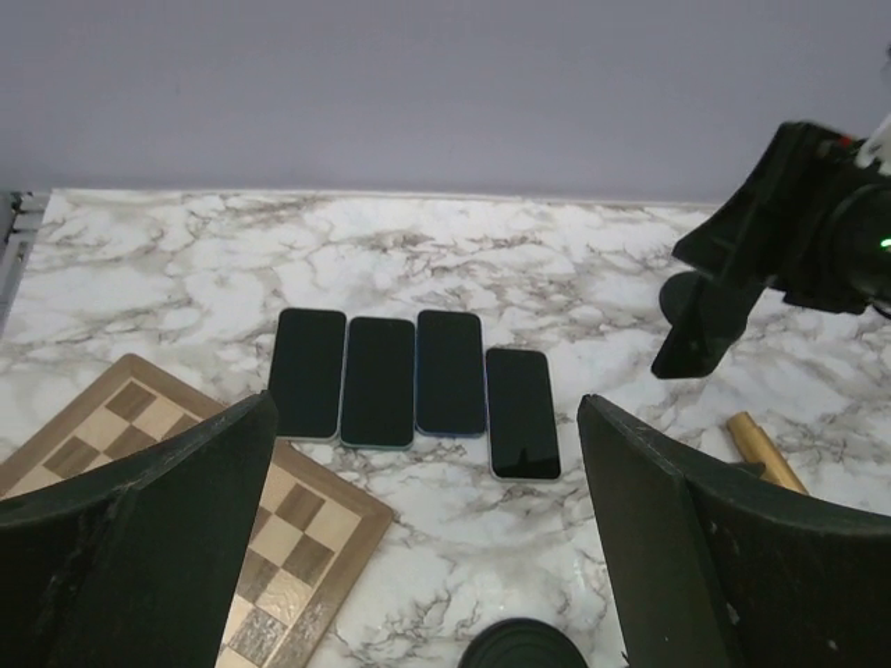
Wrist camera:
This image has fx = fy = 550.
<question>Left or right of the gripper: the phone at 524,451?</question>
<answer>right</answer>
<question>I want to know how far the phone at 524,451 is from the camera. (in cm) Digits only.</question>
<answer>53.2</answer>
